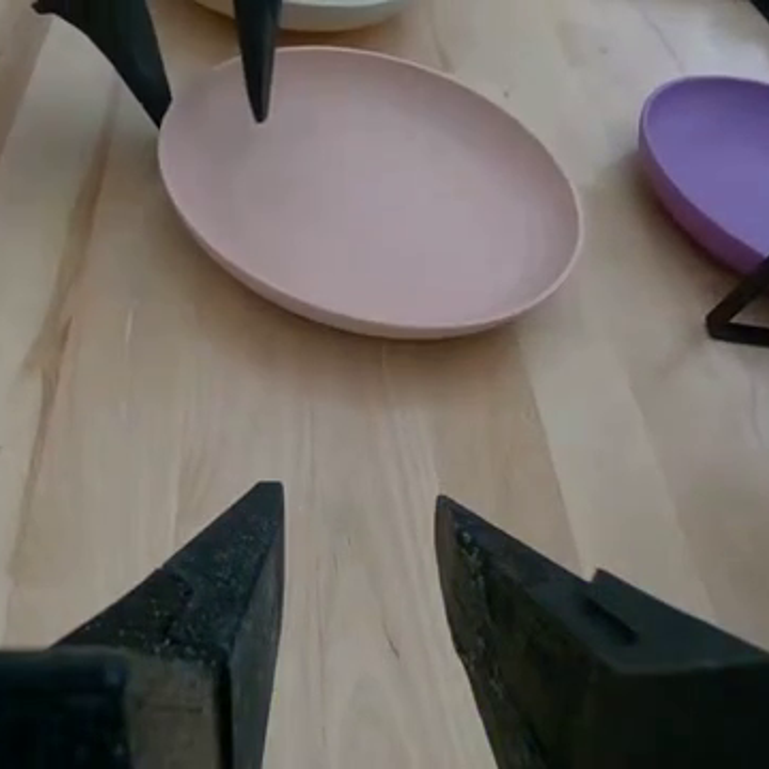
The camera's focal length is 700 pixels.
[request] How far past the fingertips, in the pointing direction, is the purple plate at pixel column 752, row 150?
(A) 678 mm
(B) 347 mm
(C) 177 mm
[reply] B
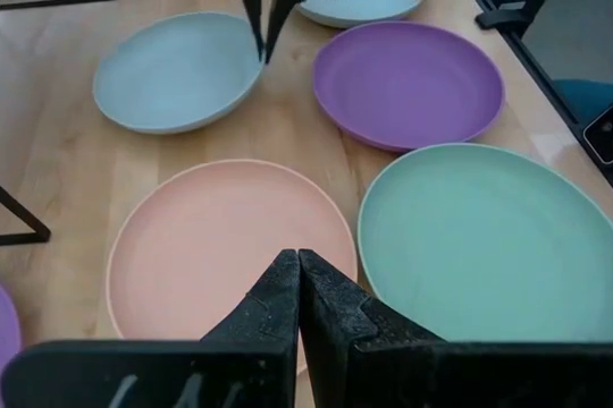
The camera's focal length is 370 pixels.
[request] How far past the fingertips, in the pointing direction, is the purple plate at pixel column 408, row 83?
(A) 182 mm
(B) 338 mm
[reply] B
